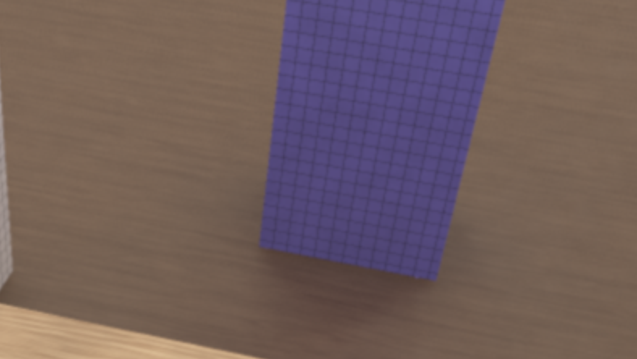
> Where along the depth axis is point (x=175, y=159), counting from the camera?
8.7 feet
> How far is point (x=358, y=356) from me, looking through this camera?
6.8 feet
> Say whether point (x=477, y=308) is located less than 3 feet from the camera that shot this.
nope
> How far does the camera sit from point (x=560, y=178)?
9.2 feet
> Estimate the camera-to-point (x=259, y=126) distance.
9.4 feet
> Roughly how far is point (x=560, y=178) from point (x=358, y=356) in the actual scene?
3.3 feet
